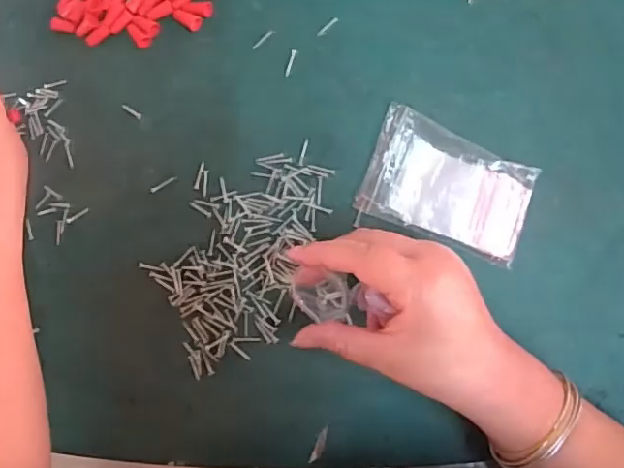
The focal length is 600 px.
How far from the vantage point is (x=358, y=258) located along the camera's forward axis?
306mm

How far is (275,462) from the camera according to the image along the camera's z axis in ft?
1.349

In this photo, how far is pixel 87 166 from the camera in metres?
0.436

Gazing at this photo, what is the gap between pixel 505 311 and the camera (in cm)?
40.5

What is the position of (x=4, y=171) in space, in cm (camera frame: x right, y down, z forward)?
(-20.4, -4.0, 35.9)

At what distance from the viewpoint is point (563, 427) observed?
0.326m

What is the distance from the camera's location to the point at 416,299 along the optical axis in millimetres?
298

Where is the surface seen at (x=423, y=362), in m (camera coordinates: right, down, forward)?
(0.061, 0.067, 0.308)

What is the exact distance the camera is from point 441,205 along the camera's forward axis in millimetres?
395

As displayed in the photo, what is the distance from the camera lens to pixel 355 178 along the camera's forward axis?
412 millimetres

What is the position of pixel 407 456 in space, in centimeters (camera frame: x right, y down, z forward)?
(7.5, 15.6, 40.1)

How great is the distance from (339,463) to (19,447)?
0.715ft

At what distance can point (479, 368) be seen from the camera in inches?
12.33
